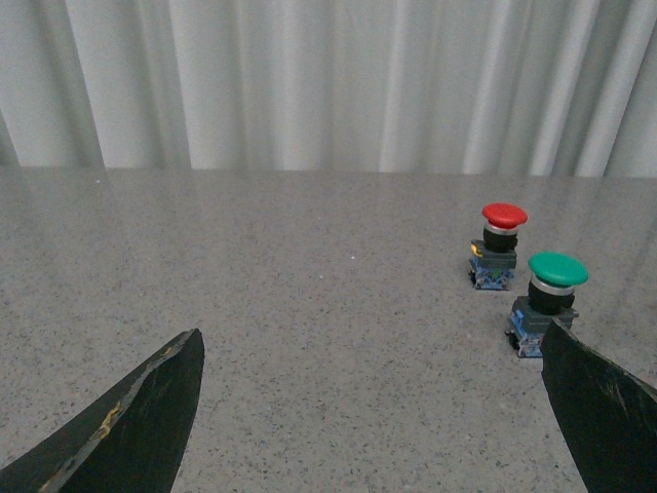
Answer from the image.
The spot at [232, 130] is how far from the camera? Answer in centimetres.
69.0 centimetres
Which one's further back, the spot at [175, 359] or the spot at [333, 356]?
the spot at [333, 356]
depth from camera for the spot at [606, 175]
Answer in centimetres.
71.0 centimetres
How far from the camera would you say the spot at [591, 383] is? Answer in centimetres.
8.2 centimetres
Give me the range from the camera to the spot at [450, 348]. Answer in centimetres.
31.9 centimetres
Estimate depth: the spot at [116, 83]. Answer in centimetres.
64.4 centimetres
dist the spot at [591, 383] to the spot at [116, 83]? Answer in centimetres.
74.4 centimetres
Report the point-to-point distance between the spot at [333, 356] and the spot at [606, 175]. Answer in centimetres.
66.2 centimetres
